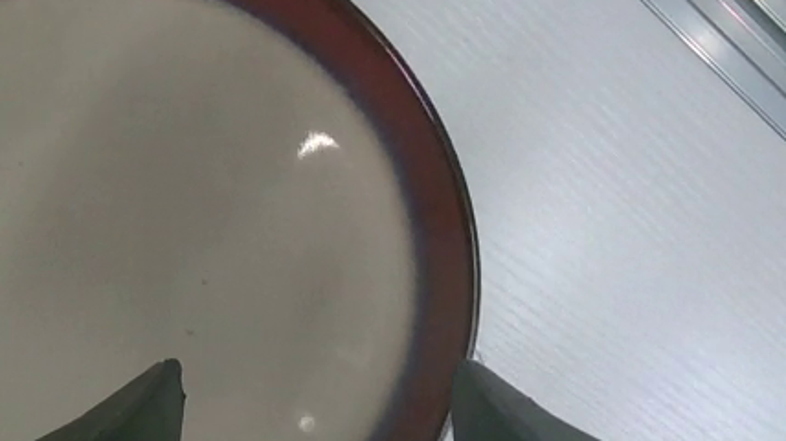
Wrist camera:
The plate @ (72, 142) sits ten centimetres from the gripper's fingertips.
